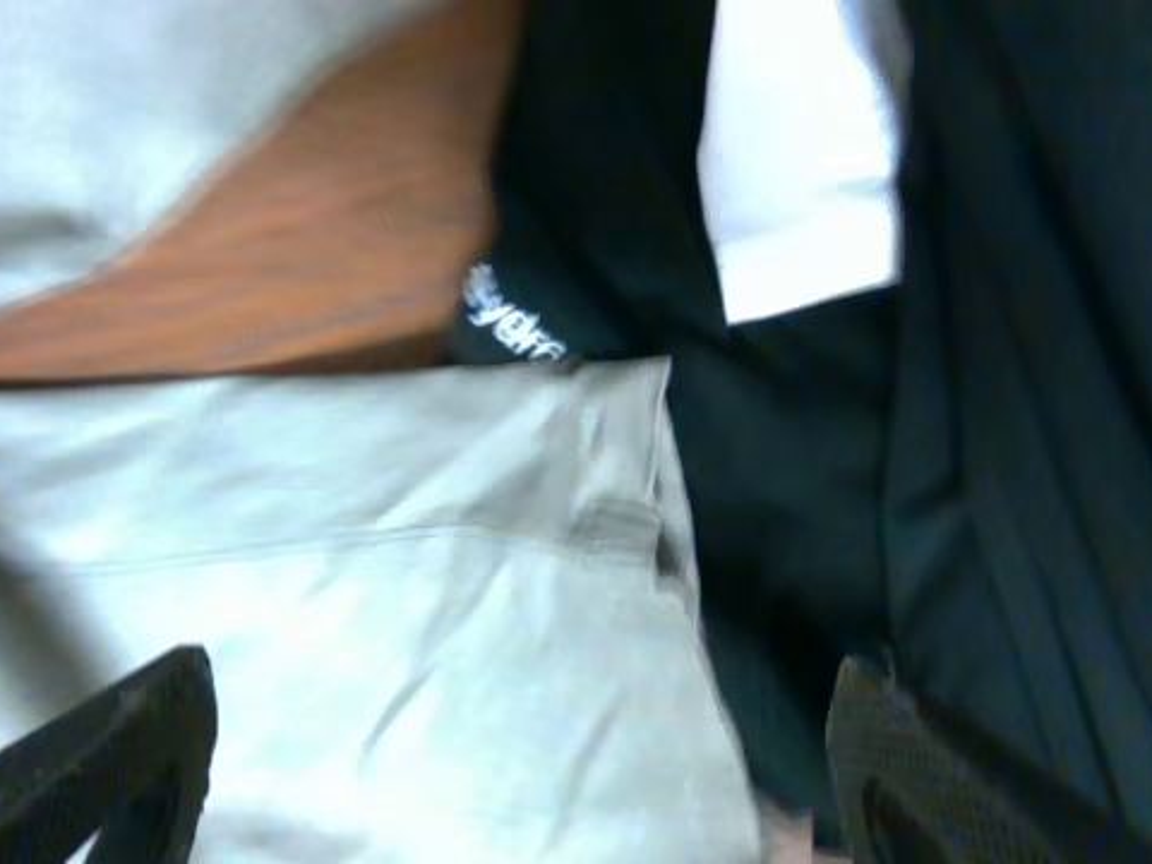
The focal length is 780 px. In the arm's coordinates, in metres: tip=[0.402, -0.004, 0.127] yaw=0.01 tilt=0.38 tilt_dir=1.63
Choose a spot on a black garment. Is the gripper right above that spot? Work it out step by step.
Black garment: at (1093, 512)
Spot straight below the gripper: (533, 526)
Offset right in the picture ≈ 0.140 m
Offset up in the picture ≈ 0.011 m
Picture right, in the arm's axes = (cos(yaw), sin(yaw)) = (cos(0.01), sin(0.01)) = (1.000, 0.010)
Picture up, in the arm's axes = (-sin(yaw), cos(yaw)) = (-0.010, 1.000)
Move = offset right · picture right + offset up · picture up = 0.140 · (1.000, 0.010) + 0.011 · (-0.010, 1.000) = (0.140, 0.012) m
Target = tip + move = (0.402, -0.004) + (0.140, 0.012) = (0.542, 0.008) m
Distance to move = √(0.140² + 0.012²) = 0.141 m
Lined up (within 0.02 m)? 0.141 ≥ 0.02, so no
